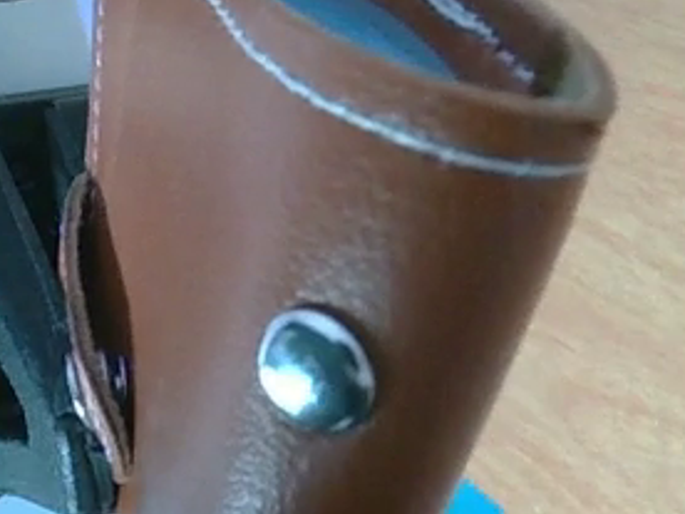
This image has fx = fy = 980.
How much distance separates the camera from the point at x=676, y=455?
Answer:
I'd say 0.374 meters.
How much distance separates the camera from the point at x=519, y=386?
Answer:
I'd say 0.432 meters.
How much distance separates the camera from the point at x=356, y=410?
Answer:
I'd say 0.060 meters.
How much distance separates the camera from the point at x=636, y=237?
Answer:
I'd say 0.386 meters.
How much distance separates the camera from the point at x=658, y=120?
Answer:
I'd say 0.377 meters.
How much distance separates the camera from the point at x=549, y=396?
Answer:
I'd say 0.420 meters.
